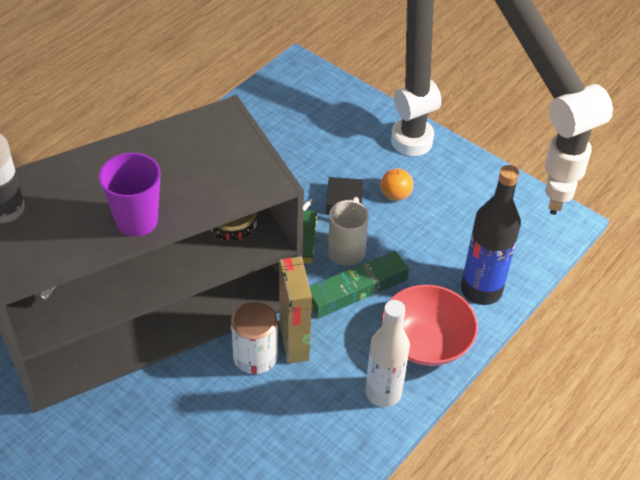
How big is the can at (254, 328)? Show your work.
Actual size ≈ 12.3 cm
Edges: (254, 302), (254, 373)
Size in the image = 373 - 302 = 71 px
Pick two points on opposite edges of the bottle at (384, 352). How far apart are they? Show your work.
Actual size ≈ 5.7 cm
Edges: (370, 351), (407, 355)
Size in the image = √((407 - 370)² + (355 - 351)²) = 37 px
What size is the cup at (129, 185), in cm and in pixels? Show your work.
Actual size ≈ 12.1 cm
Edges: (129, 153), (129, 235)
Size in the image = 235 - 153 = 82 px
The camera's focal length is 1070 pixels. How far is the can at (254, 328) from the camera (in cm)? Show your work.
Depth = focal length × actual size / size in the image = 1070 × 12.3 / 71 = 185.4 cm
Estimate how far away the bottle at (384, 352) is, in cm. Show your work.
Depth = focal length × actual size / size in the image = 1070 × 5.7 / 37 = 164.8 cm
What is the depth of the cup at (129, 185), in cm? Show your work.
Depth = focal length × actual size / size in the image = 1070 × 12.1 / 82 = 157.9 cm
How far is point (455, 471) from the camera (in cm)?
265.4
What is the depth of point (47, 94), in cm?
349.6
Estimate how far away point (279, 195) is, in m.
1.638
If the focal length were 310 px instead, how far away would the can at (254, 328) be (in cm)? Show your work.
Depth = focal length × actual size / size in the image = 310 × 12.3 / 71 = 53.7 cm
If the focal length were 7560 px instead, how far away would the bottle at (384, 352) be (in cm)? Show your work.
Depth = focal length × actual size / size in the image = 7560 × 5.7 / 37 = 1164.6 cm
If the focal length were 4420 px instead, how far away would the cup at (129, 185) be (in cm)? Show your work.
Depth = focal length × actual size / size in the image = 4420 × 12.1 / 82 = 652.2 cm
